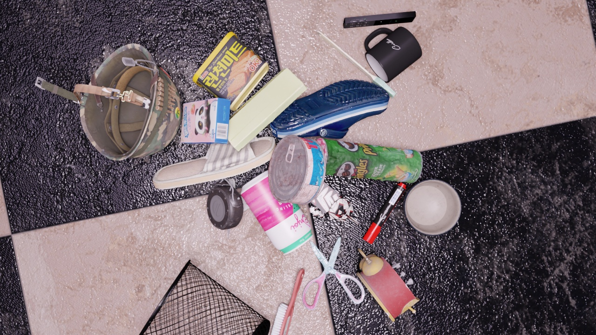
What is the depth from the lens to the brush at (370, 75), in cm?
91.3
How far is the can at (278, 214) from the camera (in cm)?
89.1
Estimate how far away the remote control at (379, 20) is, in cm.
90.8
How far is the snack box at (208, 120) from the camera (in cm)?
87.5
